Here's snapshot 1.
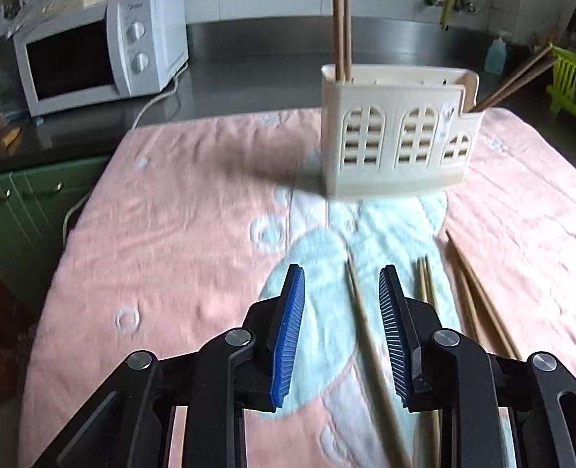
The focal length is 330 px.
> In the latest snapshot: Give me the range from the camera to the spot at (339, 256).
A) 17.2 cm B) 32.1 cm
B
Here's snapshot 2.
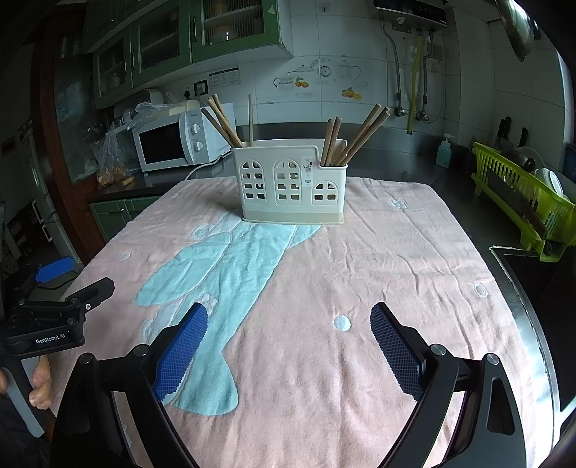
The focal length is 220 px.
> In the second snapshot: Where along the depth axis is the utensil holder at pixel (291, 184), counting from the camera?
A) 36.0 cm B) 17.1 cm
A
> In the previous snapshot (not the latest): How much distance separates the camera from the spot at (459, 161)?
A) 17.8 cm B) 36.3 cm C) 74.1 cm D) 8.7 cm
B
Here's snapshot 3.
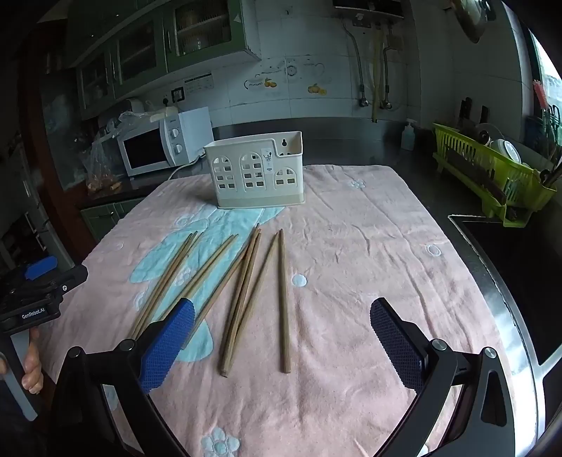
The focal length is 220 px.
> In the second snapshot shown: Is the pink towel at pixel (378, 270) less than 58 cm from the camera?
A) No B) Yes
B
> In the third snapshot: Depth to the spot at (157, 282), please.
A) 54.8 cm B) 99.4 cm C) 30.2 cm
C
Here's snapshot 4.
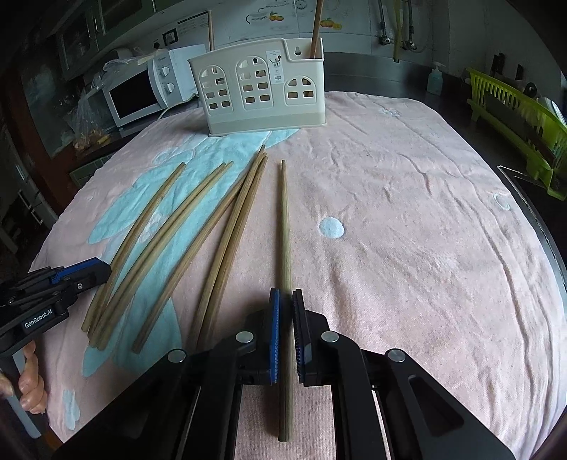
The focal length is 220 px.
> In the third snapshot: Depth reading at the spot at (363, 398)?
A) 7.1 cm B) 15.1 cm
B
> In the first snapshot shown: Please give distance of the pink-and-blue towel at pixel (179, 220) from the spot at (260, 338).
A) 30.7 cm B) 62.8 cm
A
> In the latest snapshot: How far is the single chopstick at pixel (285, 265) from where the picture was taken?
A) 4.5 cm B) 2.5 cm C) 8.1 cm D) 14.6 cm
D
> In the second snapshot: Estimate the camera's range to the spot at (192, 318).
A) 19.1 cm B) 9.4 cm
B
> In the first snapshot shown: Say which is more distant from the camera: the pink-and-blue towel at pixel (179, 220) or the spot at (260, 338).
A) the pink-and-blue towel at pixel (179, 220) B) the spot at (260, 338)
A
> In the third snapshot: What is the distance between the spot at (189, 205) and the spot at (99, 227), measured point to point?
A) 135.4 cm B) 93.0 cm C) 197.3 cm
B
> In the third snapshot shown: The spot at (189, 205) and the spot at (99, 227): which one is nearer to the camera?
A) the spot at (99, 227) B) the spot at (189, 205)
B
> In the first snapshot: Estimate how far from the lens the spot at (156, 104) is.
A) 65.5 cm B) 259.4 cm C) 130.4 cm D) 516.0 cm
A
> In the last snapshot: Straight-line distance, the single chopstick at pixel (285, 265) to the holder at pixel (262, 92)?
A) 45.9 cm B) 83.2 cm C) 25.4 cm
C
